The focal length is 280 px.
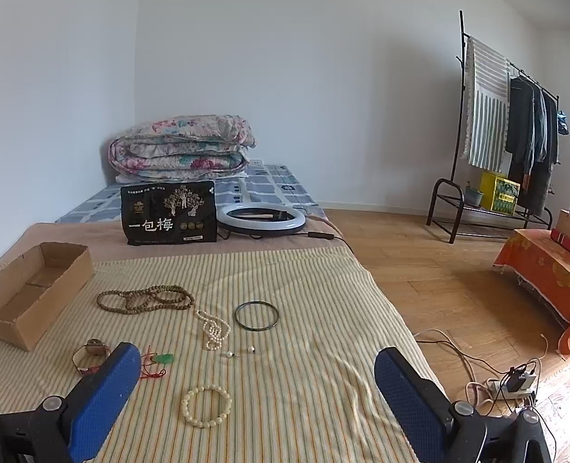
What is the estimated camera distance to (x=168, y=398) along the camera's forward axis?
26.9 cm

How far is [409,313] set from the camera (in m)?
0.994

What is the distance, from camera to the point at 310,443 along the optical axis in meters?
0.238

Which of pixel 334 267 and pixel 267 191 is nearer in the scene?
pixel 334 267

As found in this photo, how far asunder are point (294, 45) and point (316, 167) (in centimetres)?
87.2

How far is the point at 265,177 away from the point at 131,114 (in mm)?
1011

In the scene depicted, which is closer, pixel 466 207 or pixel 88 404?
pixel 88 404

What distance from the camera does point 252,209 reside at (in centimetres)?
88.7

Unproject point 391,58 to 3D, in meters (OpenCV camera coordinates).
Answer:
(0.797, -1.270, 1.676)

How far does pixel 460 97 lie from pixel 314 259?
2.206 meters

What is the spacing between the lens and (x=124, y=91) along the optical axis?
1.370 metres

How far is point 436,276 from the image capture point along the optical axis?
1273 mm

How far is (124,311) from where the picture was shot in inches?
15.53

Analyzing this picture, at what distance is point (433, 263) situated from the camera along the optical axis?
1.407 metres

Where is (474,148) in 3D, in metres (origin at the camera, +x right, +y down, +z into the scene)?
(1.326, -0.607, 1.591)

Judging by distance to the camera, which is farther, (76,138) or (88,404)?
(76,138)

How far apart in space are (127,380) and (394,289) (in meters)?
1.205
